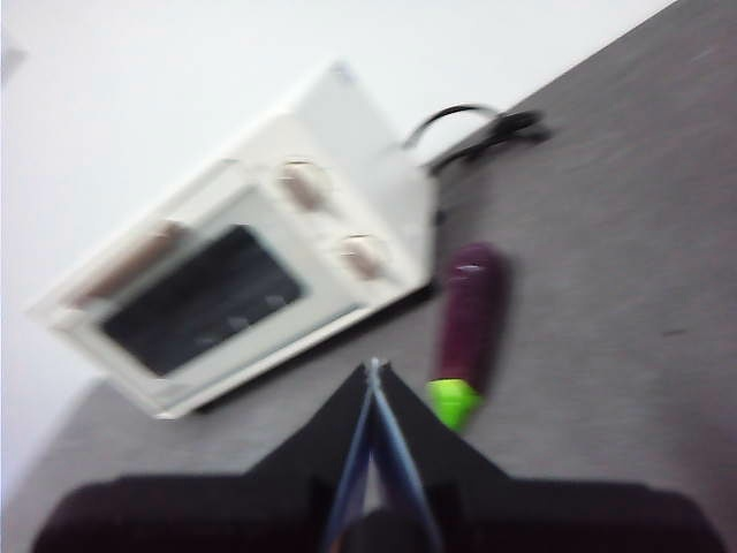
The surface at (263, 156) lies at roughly 0.40 m from the camera.
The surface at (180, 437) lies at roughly 0.60 m from the camera.
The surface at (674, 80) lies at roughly 0.50 m from the camera.
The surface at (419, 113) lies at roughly 0.76 m from the camera.
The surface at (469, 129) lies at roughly 0.77 m from the camera.
